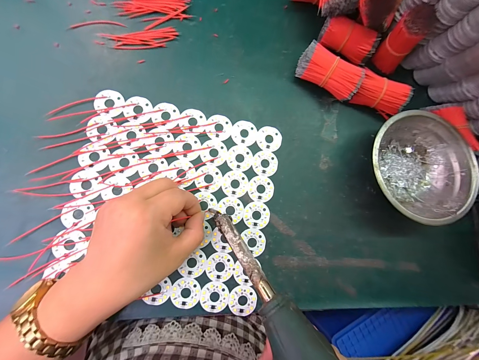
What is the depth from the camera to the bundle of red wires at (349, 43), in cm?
26.2
